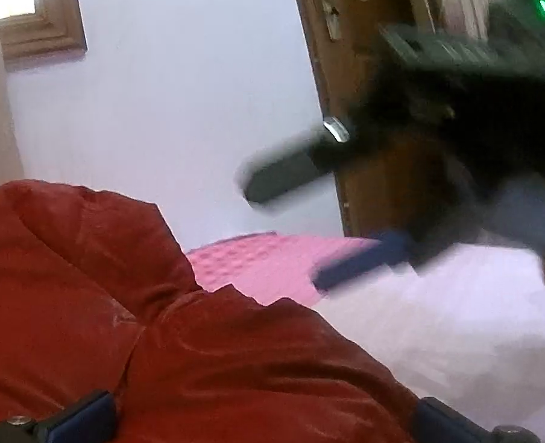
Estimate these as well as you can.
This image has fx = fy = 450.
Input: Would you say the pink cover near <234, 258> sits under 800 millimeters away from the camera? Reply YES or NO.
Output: YES.
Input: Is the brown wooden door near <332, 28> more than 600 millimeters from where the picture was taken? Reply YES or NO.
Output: YES.
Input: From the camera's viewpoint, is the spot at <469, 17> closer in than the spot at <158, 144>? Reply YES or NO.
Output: NO.
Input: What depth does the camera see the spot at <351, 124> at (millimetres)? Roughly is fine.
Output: ~141 millimeters.
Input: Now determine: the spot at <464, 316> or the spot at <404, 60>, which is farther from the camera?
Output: The spot at <464, 316>.
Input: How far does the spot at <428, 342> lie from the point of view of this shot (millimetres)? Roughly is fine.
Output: ~292 millimeters.
